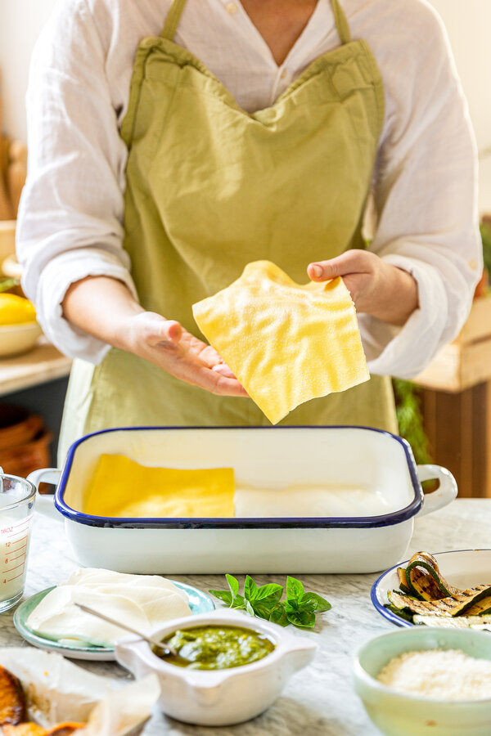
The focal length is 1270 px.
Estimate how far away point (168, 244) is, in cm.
153.6
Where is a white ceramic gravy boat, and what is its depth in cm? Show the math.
Pixel: (218, 684)
Endpoints: (123, 666), (312, 658)
Span in the image = √((312 - 123)² + (666 - 658)²) = 189 px
Real span ≈ 14.1 cm
Depth = focal length × real span / span in the image = 1270 × 14.1 / 189 = 94.7 cm
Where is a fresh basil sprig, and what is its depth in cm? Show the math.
Pixel: (273, 602)
Endpoints: (209, 590), (327, 610)
Span in the image = √((327 - 209)² + (610 - 590)²) = 120 px
Real span ≈ 10.5 cm
Depth = focal length × real span / span in the image = 1270 × 10.5 / 120 = 111.1 cm
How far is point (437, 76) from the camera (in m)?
1.50
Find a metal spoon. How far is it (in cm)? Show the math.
Pixel: (132, 630)
Endpoints: (76, 603), (178, 655)
Span in the image = √((178 - 76)² + (655 - 603)²) = 114 px
Real span ≈ 8.7 cm
Depth = focal length × real span / span in the image = 1270 × 8.7 / 114 = 96.9 cm
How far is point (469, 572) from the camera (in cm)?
115.5
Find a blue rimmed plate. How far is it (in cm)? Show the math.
Pixel: (92, 652)
Endpoints: (22, 635), (213, 606)
Span in the image = √((213 - 22)² + (635 - 606)²) = 193 px
Real span ≈ 16.4 cm
Depth = focal length × real span / span in the image = 1270 × 16.4 / 193 = 107.9 cm
